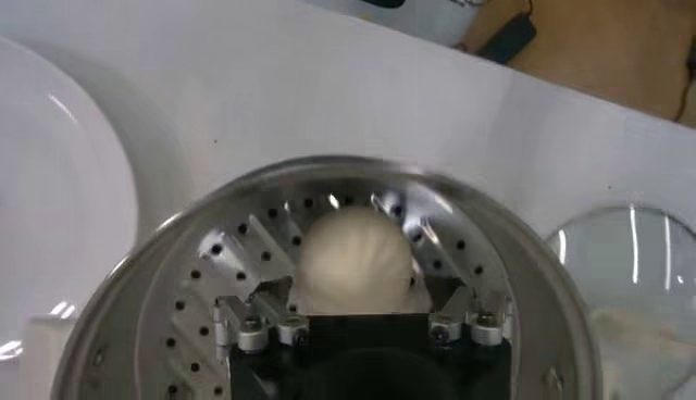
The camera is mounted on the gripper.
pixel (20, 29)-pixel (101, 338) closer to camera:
Pixel (101, 338)
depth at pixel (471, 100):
15.2 inches
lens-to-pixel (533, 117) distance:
15.5 inches
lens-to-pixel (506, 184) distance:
16.0 inches
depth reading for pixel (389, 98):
14.9 inches
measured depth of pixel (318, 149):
15.0 inches
